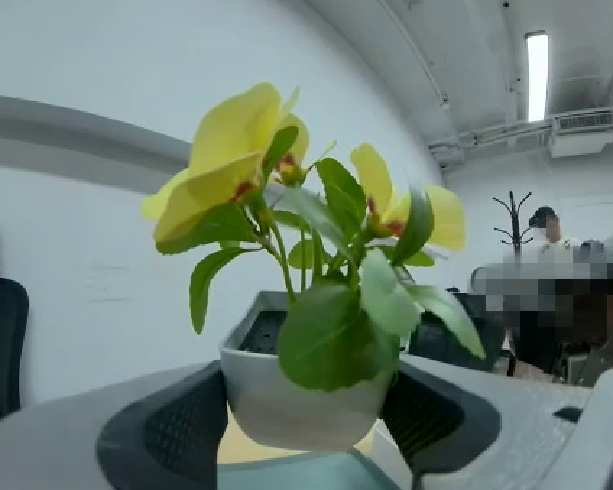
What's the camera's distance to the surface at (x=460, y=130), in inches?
109.0 inches
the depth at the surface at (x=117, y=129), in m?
0.500 metres
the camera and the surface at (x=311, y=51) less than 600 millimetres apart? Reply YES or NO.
NO
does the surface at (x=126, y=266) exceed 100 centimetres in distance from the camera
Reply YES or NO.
NO
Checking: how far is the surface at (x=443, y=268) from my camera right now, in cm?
315.1 centimetres
